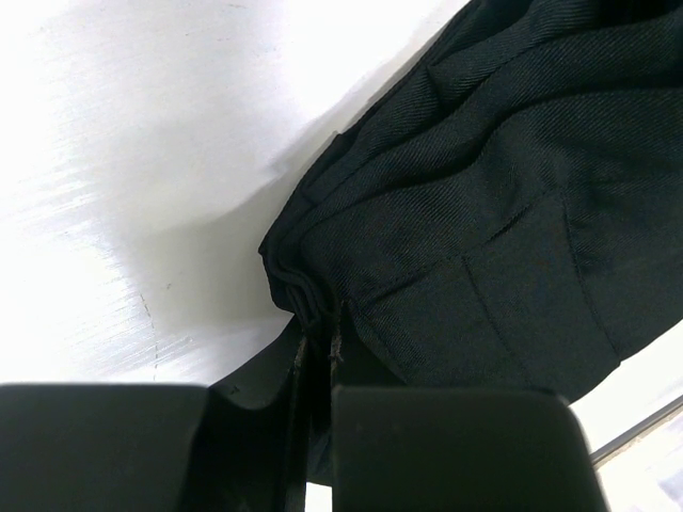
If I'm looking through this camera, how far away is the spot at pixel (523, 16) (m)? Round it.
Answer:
Roughly 0.12 metres
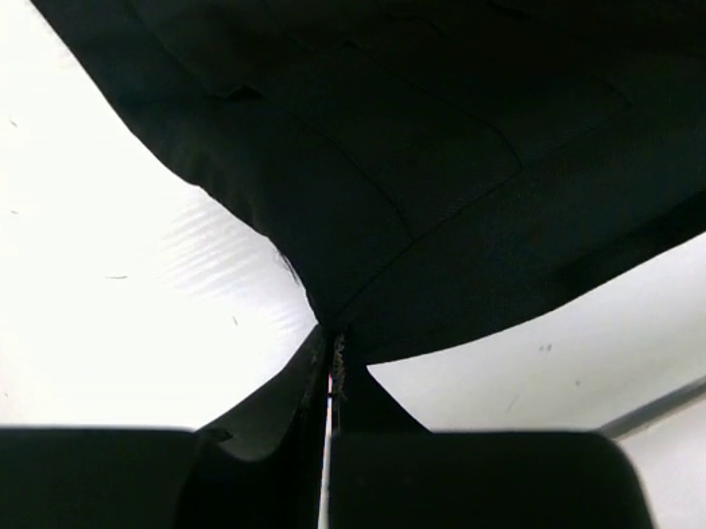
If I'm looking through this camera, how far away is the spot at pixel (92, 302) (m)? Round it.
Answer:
Roughly 0.29 metres
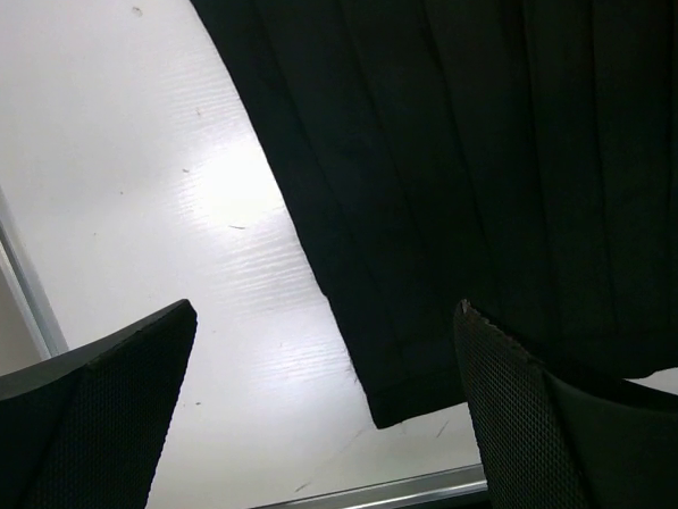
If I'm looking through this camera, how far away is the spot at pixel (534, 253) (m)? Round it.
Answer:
Roughly 0.33 metres
